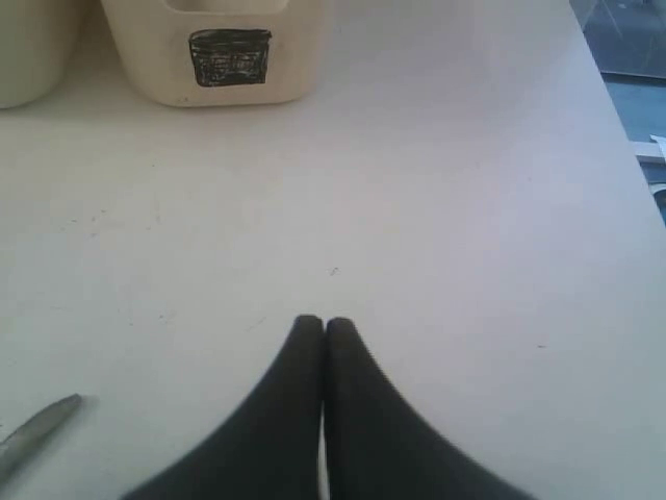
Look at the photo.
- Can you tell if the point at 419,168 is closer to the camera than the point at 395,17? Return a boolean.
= true
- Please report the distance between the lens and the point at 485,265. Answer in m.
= 0.379
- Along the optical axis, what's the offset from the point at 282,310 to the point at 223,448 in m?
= -0.261
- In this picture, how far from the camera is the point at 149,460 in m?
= 0.276
